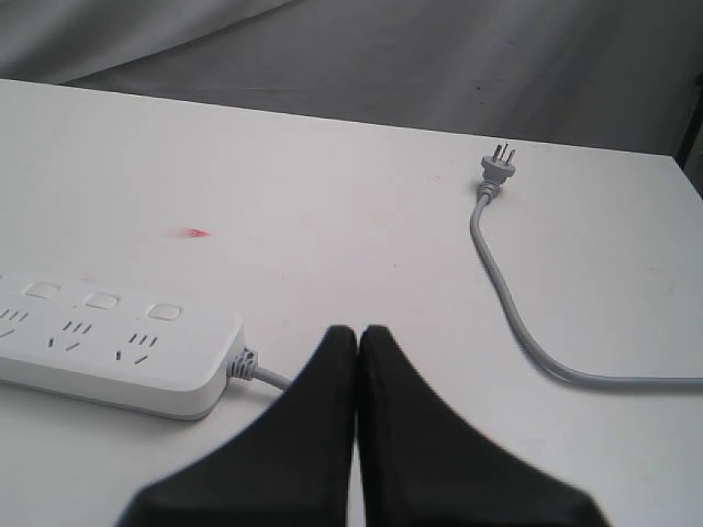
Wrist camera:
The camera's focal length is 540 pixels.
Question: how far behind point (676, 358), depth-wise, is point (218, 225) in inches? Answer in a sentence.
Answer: Measured from the camera, point (218, 225) sits behind point (676, 358) by 4.0 inches.

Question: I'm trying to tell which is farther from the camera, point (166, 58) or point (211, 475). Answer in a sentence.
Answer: Ranking point (166, 58) and point (211, 475) by depth, the farther comes out as point (166, 58).

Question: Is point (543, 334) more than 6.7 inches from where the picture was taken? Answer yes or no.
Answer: yes

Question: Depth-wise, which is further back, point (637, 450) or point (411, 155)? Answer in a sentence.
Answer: Comparing how far point (637, 450) and point (411, 155) are from the camera, the farther is point (411, 155).

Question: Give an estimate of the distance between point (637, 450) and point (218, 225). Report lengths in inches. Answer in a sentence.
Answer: From point (637, 450) to point (218, 225) it is 13.8 inches.

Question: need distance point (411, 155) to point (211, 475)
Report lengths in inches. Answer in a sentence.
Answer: In the real scene, point (411, 155) and point (211, 475) are separated by 22.8 inches, point to point.

